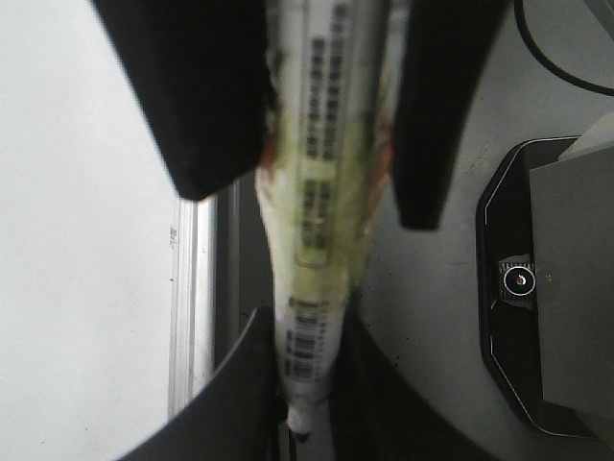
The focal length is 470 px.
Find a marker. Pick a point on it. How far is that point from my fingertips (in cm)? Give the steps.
Where the fingertips would meet: at (305, 345), depth ≈ 11.6 cm
Marker: at (318, 187), depth ≈ 6.5 cm
Forward = object depth - fingertip depth = 6.5 - 11.6 = -5.1 cm
Right of the fingertips ≈ 0.2 cm
Down from the fingertips ≈ -3.6 cm
Total distance = √(forward² + right² + down²) = √((-5.1)² + 0.2² + (-3.6)²) = 6.2 cm
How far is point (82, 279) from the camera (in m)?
0.218
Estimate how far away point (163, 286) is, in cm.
22.9
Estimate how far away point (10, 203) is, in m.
0.213
